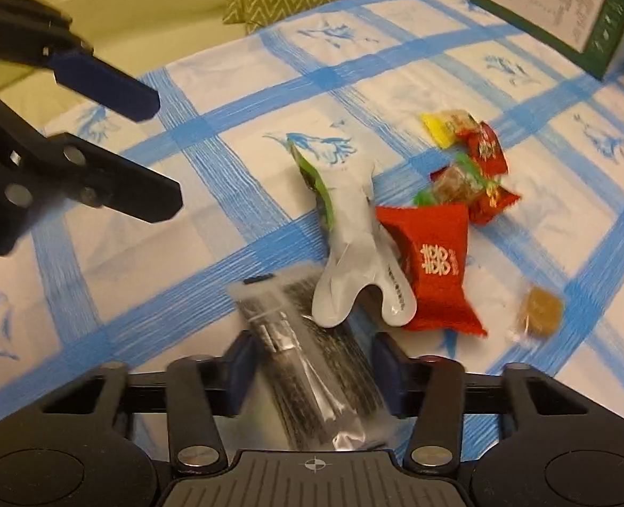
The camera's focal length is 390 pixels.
> Give me the range from the camera to the spot at <162, 363>. (in millimeters)
about 161 mm
> What's the range from the camera to the spot at <213, 202>? (in millimeters)
about 212 mm
> From the camera's viewpoint, is the spot at <113, 40> closer in than the spot at <103, 228>?
no
